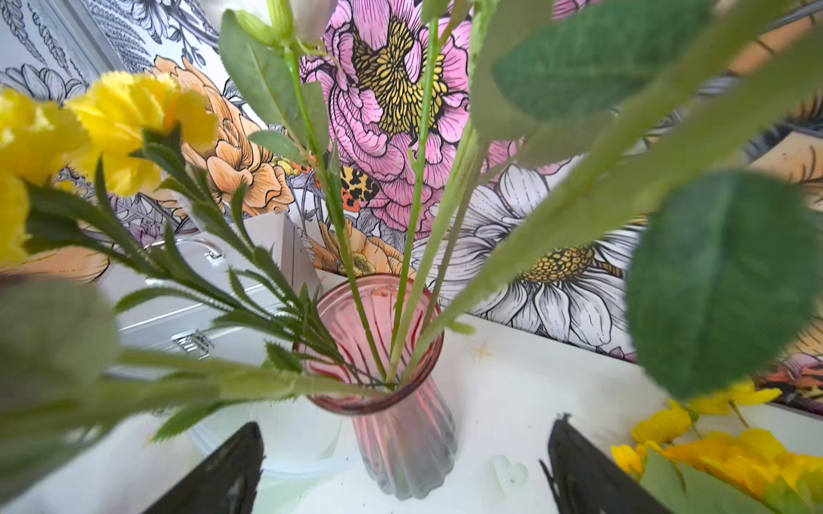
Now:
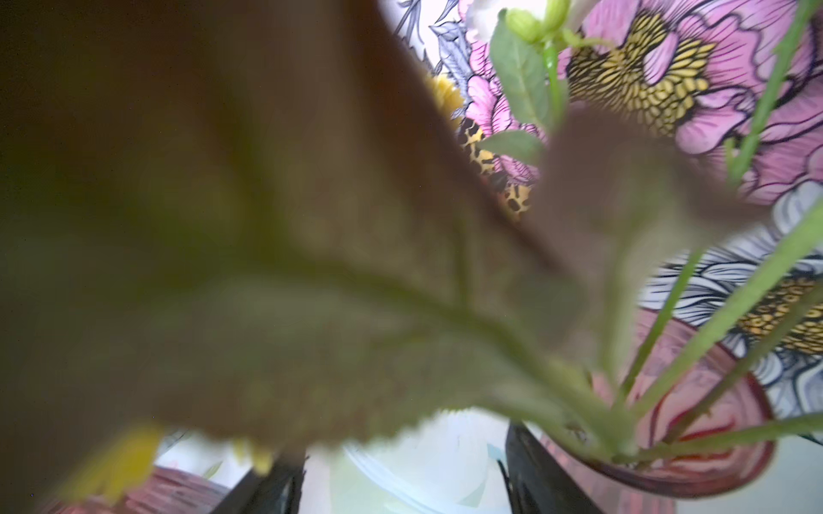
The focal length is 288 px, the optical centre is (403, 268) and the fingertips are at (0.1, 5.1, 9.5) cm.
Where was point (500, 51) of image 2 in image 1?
[233, 52]
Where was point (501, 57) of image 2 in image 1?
[235, 58]
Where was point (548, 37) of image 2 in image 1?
[284, 42]
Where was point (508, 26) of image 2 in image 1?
[241, 27]
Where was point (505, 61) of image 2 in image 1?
[241, 63]
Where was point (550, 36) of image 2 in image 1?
[286, 41]
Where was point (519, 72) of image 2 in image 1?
[260, 74]
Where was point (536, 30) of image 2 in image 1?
[270, 34]
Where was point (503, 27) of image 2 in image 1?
[231, 29]
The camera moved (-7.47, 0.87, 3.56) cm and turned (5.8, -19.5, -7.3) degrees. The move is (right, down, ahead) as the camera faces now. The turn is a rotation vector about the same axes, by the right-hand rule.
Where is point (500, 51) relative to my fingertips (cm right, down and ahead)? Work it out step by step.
Same point in image 1: (233, 52)
Lens distortion: small
Without the rotation = (233, 52) rotated by (-5.8, 19.5, 7.3) degrees = (374, 103)
Parallax in x = 374 - 500 = -126 px
Pixels from centre = 374 - 403 = -29 px
Depth = (focal length * move right - pixels from centre * move ahead) / parallax = (288 * (-7.47) - (-29) * 3.56) / (-126) = (-2151.36 - (-103.24)) / (-126) = -2048.12 / (-126) = 16.3 cm
Right of the camera: about 5.5 cm
Down from the camera: about -11.5 cm
From the fingertips = (right, down, depth) - fingertips = (5.5, -11.5, 16.3) - (0.1, 5.1, 9.5) = (5.4, -16.6, 6.8) cm
Between the fingers? no
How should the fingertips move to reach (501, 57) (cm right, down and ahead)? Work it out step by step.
Same point in image 1: (235, 58)
Lens distortion: small
Without the rotation = (235, 58) rotated by (-5.8, 19.5, 7.3) degrees = (375, 108)
Parallax in x = 375 - 501 = -126 px
Pixels from centre = 375 - 403 = -28 px
Depth = (focal length * move right - pixels from centre * move ahead) / parallax = (288 * (-7.47) - (-28) * 3.56) / (-126) = (-2151.36 - (-99.68)) / (-126) = -2051.68 / (-126) = 16.3 cm
Right of the camera: about 5.5 cm
Down from the camera: about -11.1 cm
From the fingertips = (right, down, depth) - fingertips = (5.5, -11.1, 16.3) - (0.1, 5.1, 9.5) = (5.4, -16.2, 6.8) cm
Between the fingers? no
